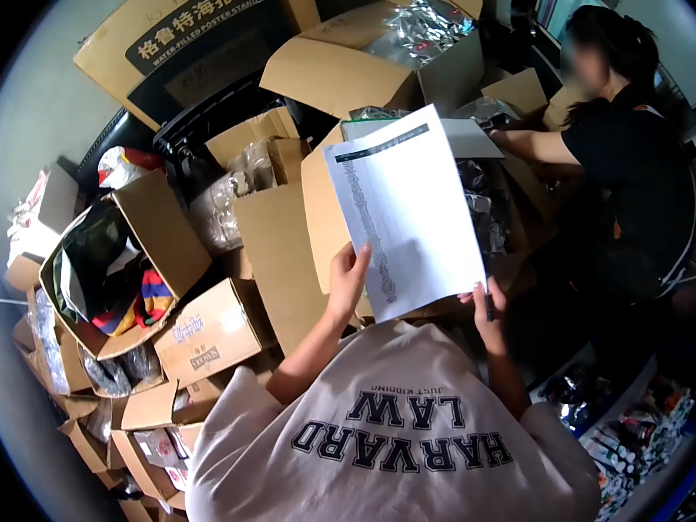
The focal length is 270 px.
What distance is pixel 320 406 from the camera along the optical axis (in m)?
0.249

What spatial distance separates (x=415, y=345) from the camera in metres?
0.404

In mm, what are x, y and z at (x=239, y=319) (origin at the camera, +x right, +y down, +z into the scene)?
(-292, 153, 663)

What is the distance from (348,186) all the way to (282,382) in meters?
0.313

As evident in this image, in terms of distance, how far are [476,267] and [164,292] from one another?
84.2 cm

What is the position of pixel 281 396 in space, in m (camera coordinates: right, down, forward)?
(-0.095, 0.186, 0.331)

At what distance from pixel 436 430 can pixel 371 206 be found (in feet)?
1.079

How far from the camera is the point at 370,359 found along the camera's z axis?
353mm

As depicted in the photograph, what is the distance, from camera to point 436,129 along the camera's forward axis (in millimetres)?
335

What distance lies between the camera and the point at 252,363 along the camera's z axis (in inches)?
32.01

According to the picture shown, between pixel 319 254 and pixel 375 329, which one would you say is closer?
pixel 375 329

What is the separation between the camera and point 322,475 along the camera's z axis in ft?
0.538

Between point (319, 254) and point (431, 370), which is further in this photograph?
point (319, 254)

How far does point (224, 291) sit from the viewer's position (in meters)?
0.682

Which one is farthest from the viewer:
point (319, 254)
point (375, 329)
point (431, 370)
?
point (319, 254)

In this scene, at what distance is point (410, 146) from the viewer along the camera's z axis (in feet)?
1.227

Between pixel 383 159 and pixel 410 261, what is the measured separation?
17.1cm

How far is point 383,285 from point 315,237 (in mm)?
221

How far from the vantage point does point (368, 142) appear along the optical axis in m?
0.411

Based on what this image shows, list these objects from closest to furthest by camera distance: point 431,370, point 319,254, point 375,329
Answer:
point 431,370
point 375,329
point 319,254

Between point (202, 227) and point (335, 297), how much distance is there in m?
0.614

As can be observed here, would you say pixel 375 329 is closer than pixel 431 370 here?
No

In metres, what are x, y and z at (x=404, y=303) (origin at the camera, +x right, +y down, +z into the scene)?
(0.089, 0.067, 0.410)
